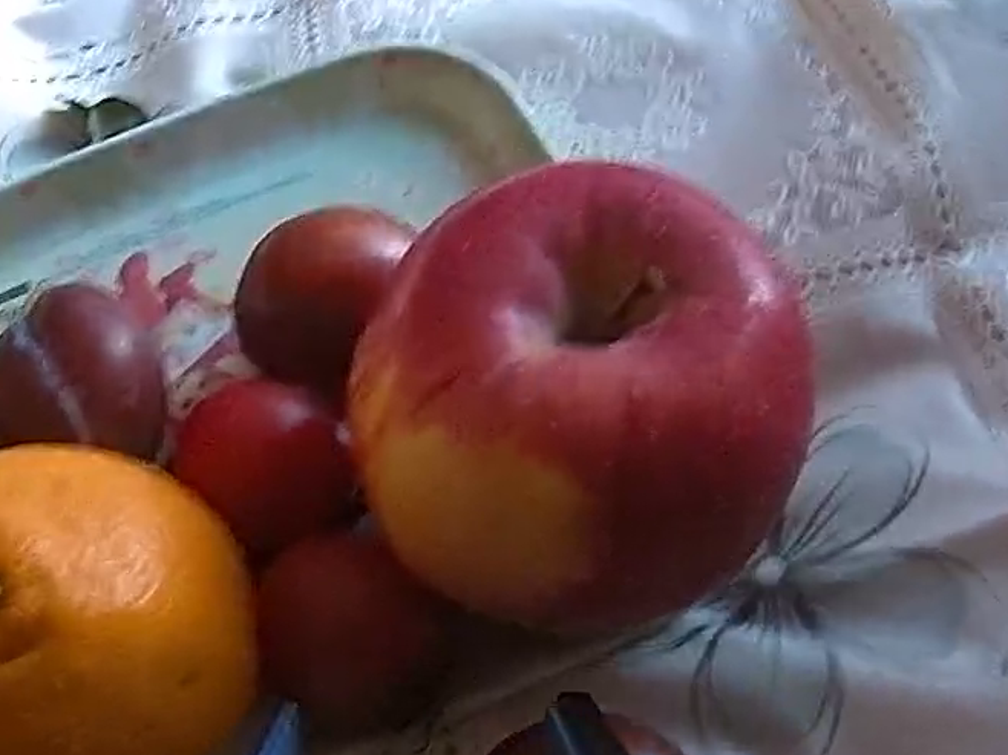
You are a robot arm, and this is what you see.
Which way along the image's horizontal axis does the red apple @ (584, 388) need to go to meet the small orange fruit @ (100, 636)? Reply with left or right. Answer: left
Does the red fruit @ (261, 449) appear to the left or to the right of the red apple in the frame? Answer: left
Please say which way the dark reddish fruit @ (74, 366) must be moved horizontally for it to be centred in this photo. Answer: right
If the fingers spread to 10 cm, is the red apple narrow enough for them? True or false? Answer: True
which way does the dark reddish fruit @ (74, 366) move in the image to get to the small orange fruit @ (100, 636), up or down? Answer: down
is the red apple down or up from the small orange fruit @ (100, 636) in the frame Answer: up
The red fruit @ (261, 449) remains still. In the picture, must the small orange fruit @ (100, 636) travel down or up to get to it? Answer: up
